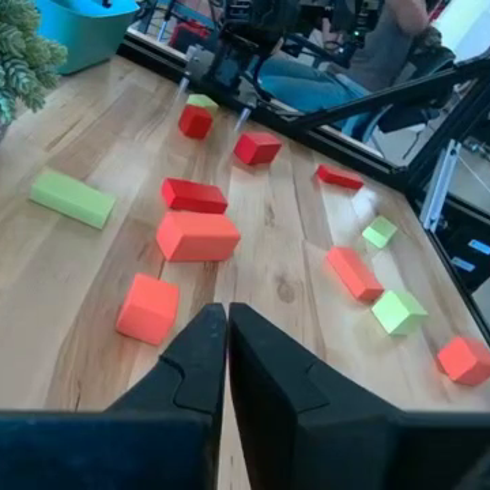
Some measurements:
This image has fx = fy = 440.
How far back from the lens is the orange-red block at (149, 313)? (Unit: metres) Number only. 0.267
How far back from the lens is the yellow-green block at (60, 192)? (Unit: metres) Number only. 0.340
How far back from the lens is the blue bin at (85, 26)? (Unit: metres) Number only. 0.496
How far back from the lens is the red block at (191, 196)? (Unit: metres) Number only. 0.421
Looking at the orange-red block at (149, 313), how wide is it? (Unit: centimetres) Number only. 3.2
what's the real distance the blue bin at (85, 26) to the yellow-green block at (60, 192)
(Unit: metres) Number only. 0.261
